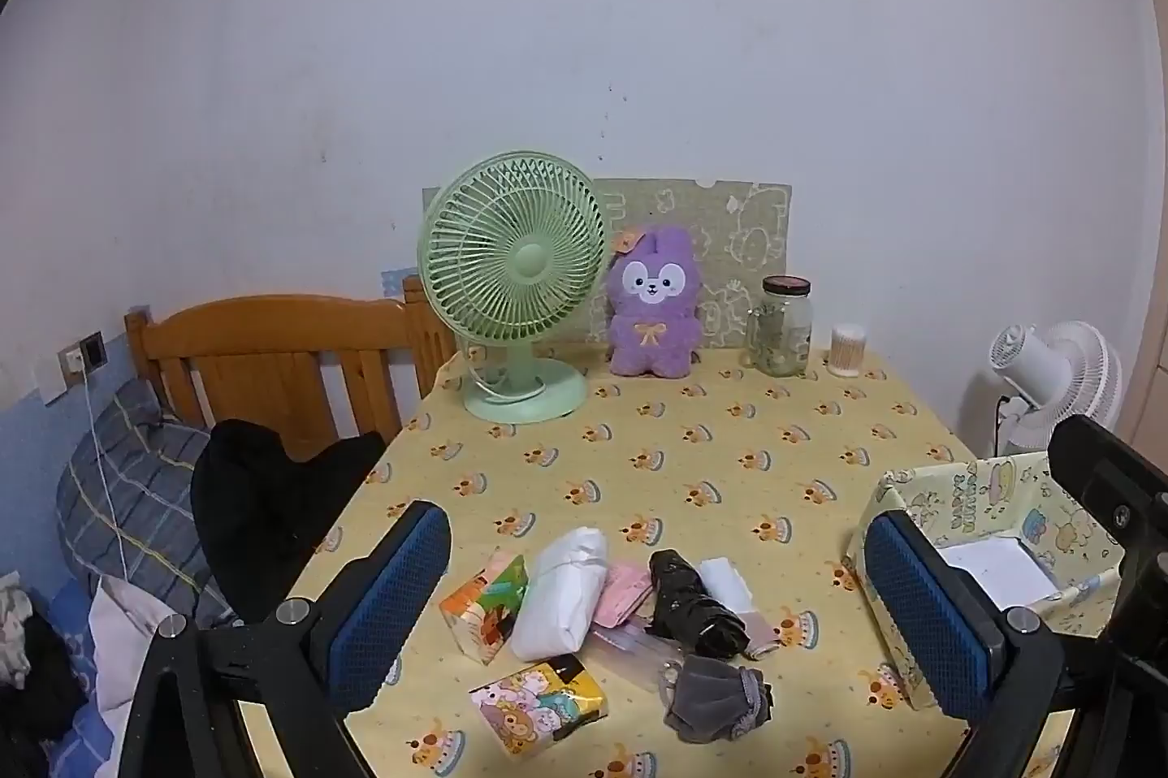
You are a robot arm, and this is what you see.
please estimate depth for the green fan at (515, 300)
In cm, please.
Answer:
51.1 centimetres
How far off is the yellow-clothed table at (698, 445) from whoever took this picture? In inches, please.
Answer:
22.3 inches
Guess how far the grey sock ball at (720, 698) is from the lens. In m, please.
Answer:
0.238 metres
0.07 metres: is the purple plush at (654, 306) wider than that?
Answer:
Yes
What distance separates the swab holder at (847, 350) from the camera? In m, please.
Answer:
0.733 metres
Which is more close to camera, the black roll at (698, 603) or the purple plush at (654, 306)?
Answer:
The black roll
